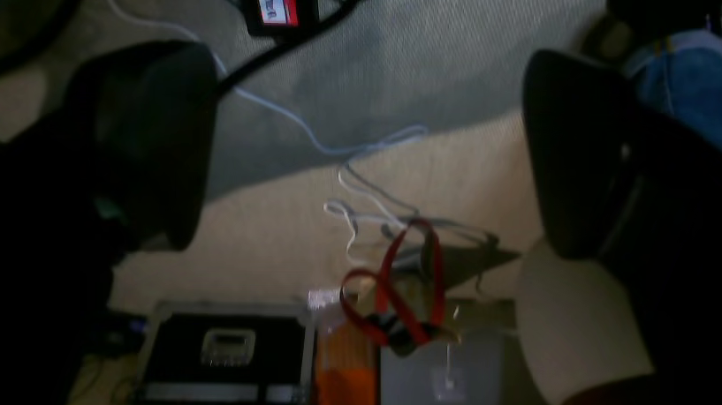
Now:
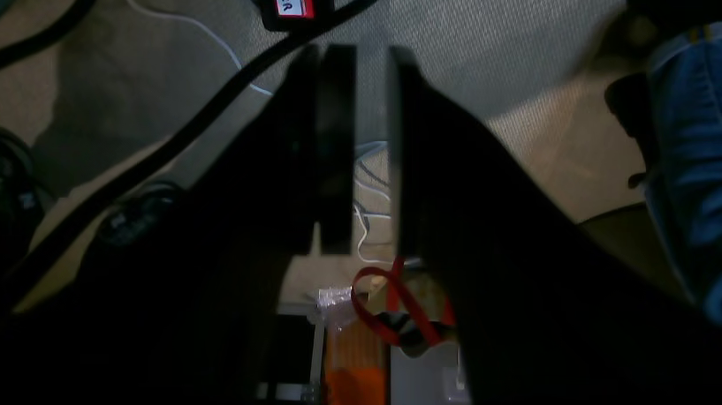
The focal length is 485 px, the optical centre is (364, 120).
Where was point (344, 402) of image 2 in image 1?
[334, 403]
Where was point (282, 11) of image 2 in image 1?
[266, 18]
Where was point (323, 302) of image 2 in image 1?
[312, 304]
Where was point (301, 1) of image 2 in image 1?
[285, 8]
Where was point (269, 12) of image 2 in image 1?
[254, 19]
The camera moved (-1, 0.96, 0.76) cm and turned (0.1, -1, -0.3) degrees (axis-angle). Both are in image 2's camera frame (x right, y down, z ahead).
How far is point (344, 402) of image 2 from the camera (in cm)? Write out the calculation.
Same point in image 1: (334, 403)
Lens distortion: small
With the camera's turn undone = (334, 403) rotated by (-0.1, 1, 0.3) degrees = (341, 404)
Parallax in x = 341 - 344 = -3 px, too small to triangulate
Depth by eye ~ 143.5 cm
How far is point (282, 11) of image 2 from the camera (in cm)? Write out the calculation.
Same point in image 1: (266, 18)
Lens distortion: small
With the camera's turn undone = (266, 18) rotated by (-0.1, 1, 0.3) degrees = (275, 19)
Parallax in y = 19 - 11 = 8 px, too small to triangulate
Depth by eye ~ 64.4 cm
